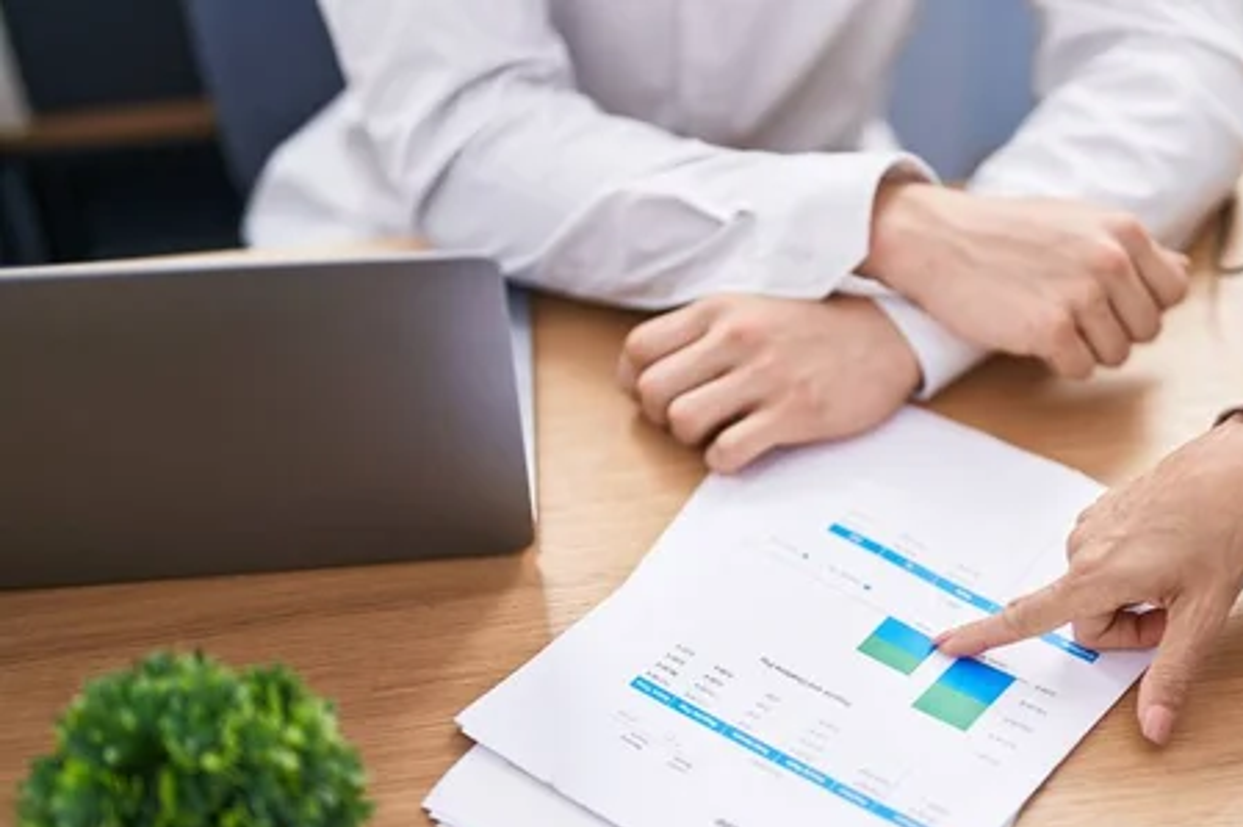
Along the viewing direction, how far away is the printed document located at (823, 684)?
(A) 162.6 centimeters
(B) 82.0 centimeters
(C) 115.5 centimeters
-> C
